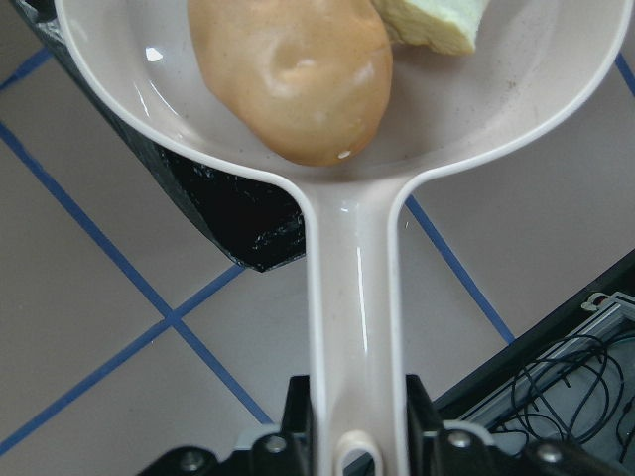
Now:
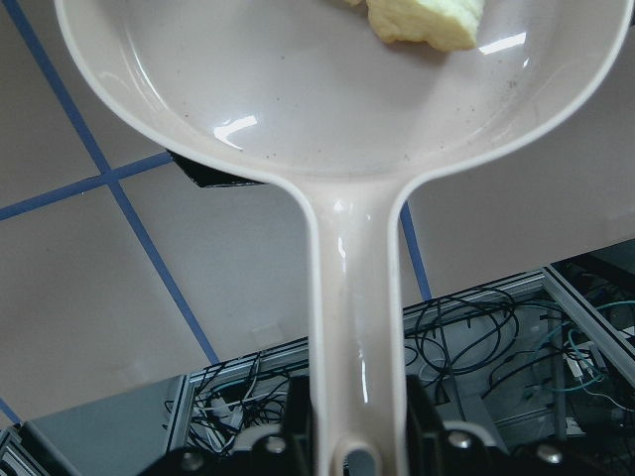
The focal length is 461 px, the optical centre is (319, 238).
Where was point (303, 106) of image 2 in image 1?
hidden
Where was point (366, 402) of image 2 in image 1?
moved
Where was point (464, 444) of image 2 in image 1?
on the gripper
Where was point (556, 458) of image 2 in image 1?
on the gripper
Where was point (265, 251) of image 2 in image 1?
hidden
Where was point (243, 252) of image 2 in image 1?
hidden
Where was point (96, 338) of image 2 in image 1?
out of view
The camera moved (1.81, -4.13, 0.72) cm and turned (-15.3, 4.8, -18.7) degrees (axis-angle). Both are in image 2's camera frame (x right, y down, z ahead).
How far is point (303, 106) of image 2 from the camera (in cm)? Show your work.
Match in image 1: hidden, so can't triangulate
Depth by eye ≈ 21.1 cm
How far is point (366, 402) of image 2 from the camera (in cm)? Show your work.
Match in image 1: it moved, so can't triangulate
Depth by eye ≈ 13.4 cm
